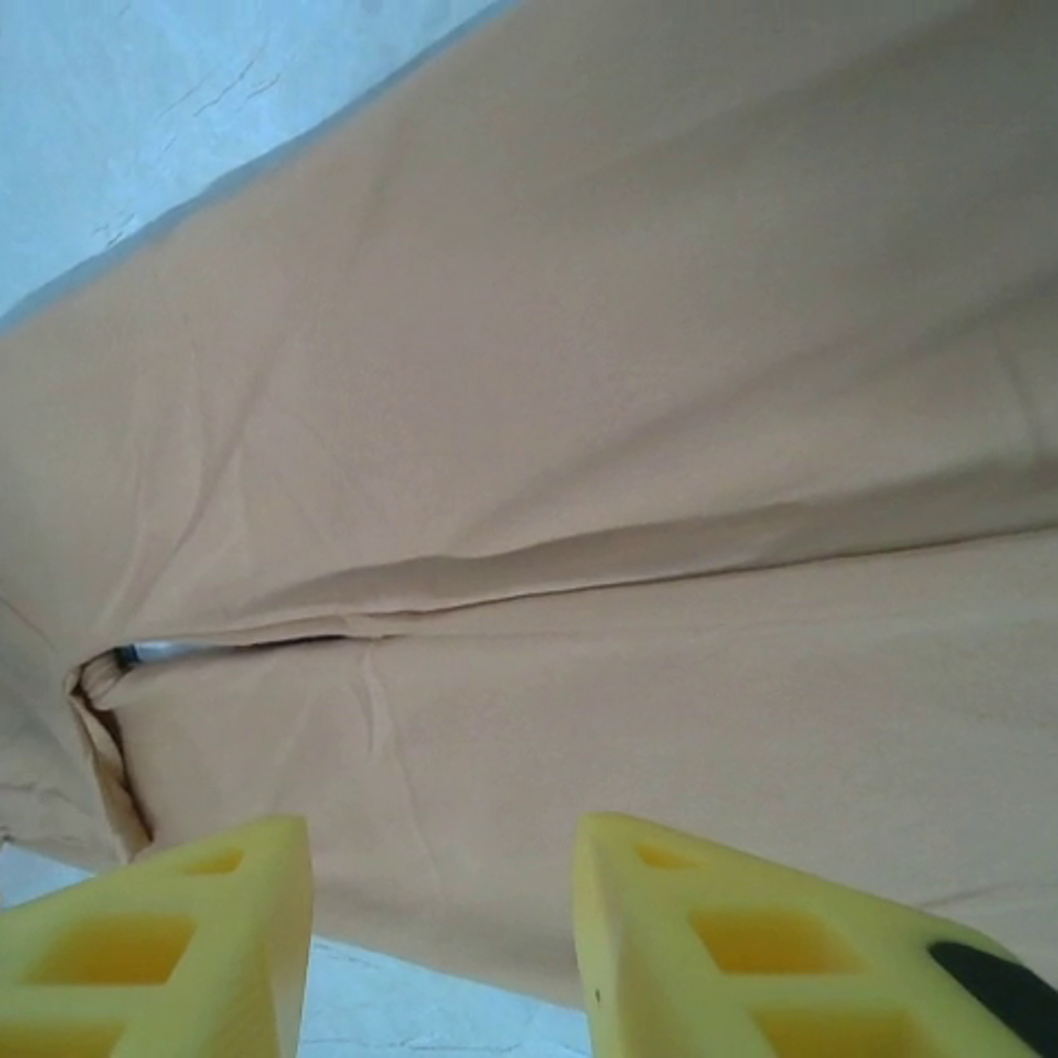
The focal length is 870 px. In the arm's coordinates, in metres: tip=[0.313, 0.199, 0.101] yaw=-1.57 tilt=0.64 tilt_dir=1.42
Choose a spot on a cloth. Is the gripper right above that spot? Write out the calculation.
Cloth: pixel (653, 441)
Where the gripper would land: (725, 575)
Error right in the picture ≈ -0.016 m
Error up in the picture ≈ 0.024 m
Picture right, in the arm's axes = (cos(yaw), sin(yaw)) = (cos(-1.57), sin(-1.57)) = (0.001, -1.000)
Picture up, in the arm's axes = (-sin(yaw), cos(yaw)) = (1.000, 0.001)
Move = error right × picture right + error up × picture up = -0.016 × (0.001, -1.000) + 0.024 × (1.000, 0.001) = (0.024, 0.016) m
New position = tip + move = (0.313, 0.199) + (0.024, 0.016) = (0.337, 0.215) m
Length of the move = √(0.024² + 0.016²) = 0.029 m
Lined up (within 0.02 m)? 0.029 ≥ 0.02, so no
